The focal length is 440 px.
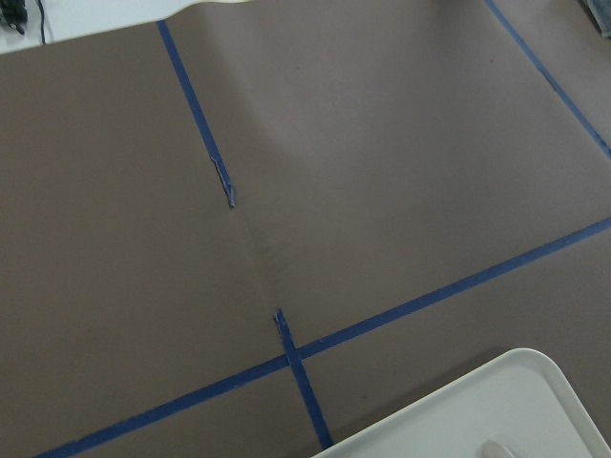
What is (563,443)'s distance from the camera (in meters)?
0.353

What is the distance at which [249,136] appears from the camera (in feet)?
1.449

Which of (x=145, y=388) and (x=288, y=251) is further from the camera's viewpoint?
(x=288, y=251)

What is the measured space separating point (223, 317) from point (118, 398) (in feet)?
0.320

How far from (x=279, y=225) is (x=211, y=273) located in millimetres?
74

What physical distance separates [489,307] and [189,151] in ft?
1.027

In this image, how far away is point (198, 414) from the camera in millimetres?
337

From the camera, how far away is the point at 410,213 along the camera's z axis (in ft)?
1.394

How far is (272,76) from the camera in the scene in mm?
475

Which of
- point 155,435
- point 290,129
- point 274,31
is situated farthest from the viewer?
point 274,31

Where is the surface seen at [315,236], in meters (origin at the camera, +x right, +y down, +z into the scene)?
(0.009, 0.004, 0.406)

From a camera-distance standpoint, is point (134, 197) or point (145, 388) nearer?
point (145, 388)

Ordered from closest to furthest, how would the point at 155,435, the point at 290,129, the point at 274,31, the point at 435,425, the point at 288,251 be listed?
the point at 155,435 < the point at 435,425 < the point at 288,251 < the point at 290,129 < the point at 274,31

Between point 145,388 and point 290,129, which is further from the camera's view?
point 290,129

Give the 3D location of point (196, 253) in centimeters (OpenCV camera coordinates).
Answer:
(-9.6, 1.9, 38.8)

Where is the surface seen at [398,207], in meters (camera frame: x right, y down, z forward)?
(0.089, -0.023, 0.427)

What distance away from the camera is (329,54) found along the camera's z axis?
49.6cm

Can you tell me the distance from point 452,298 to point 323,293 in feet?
0.379

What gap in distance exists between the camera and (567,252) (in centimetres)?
42.5

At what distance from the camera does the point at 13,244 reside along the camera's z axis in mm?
375

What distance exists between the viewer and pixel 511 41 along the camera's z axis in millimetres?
533

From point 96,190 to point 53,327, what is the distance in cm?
12.5

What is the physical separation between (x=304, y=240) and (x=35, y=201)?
240 millimetres
